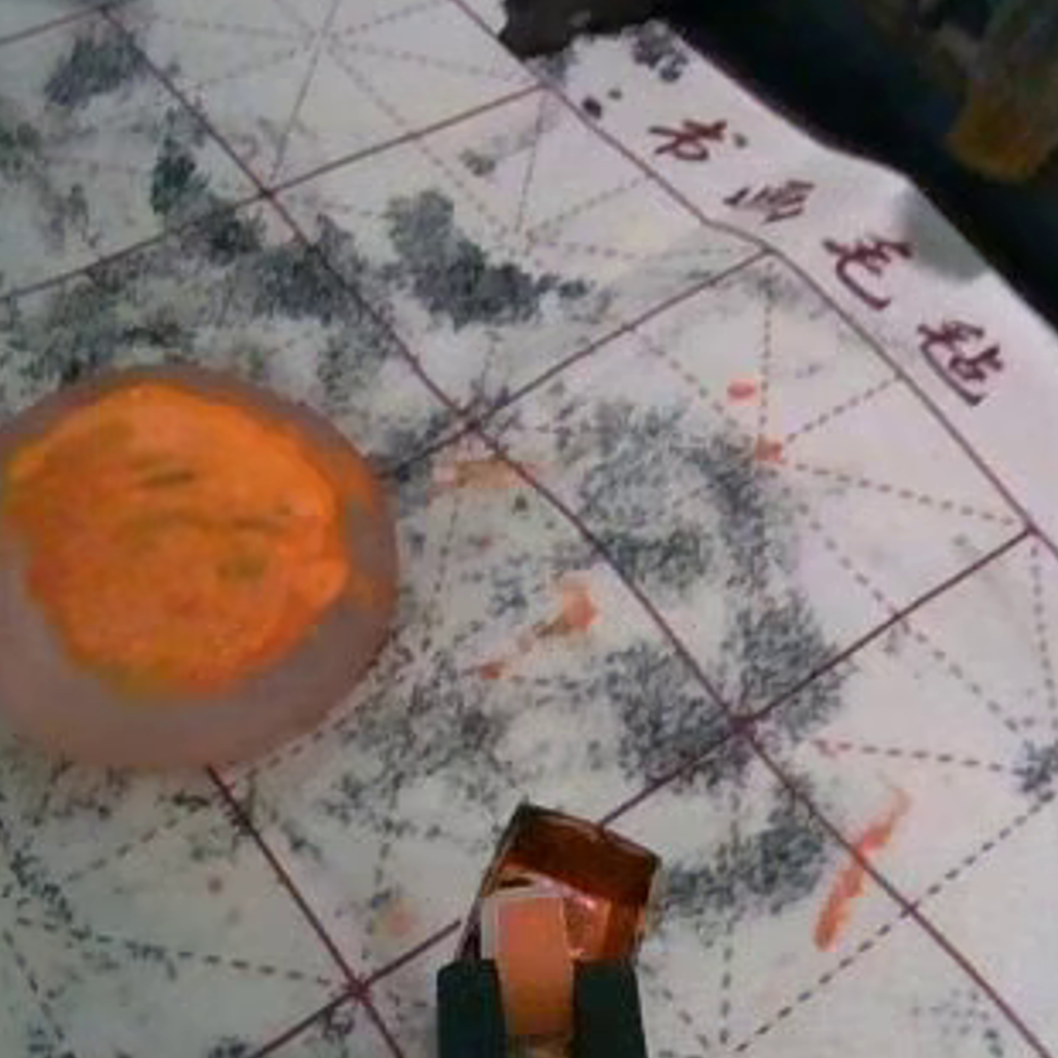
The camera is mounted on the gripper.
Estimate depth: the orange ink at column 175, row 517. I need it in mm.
294 mm
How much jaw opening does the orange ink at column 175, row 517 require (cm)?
7.0 cm
